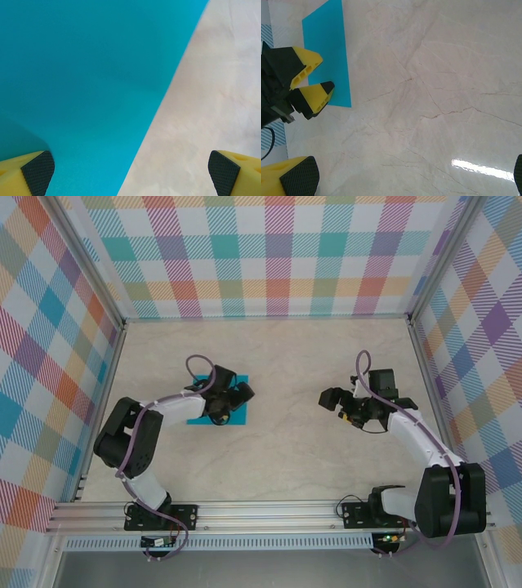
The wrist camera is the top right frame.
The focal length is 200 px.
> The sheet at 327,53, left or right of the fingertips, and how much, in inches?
6.7 in to the left
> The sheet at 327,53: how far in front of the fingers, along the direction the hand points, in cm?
roughly 31.6 cm
